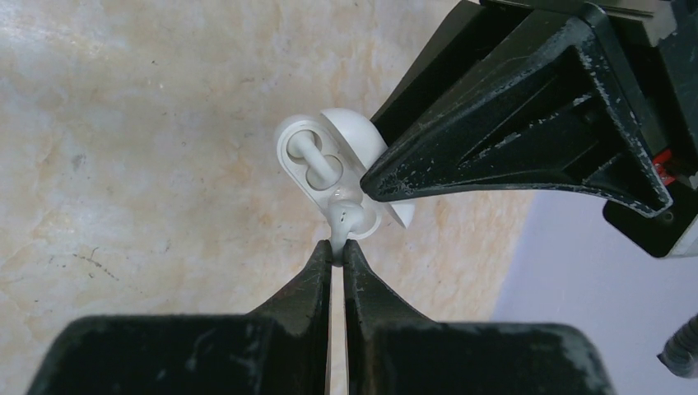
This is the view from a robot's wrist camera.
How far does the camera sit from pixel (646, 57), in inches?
About 4.0 in
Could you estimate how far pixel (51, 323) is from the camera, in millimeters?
About 222 mm
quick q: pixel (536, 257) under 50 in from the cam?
Yep
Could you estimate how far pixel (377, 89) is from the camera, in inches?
About 13.1 in
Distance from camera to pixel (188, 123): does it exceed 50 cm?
Nope
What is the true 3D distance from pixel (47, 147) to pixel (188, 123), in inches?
About 3.0 in
